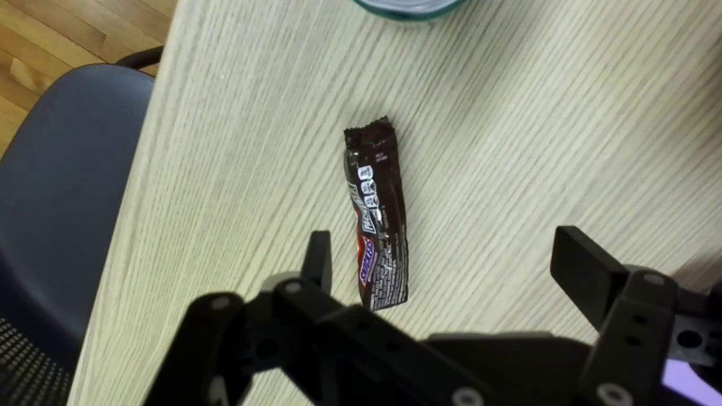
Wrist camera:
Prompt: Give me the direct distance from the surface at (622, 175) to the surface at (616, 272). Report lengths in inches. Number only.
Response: 5.8

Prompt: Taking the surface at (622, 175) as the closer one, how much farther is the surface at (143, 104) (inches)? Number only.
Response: 12.2

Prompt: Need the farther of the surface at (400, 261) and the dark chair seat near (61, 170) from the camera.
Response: dark chair seat near (61, 170)

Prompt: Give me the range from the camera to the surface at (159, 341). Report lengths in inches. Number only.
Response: 13.4

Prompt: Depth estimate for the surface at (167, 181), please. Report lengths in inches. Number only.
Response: 11.3

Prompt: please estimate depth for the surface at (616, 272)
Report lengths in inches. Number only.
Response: 5.0

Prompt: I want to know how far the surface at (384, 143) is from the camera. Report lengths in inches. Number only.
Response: 9.1

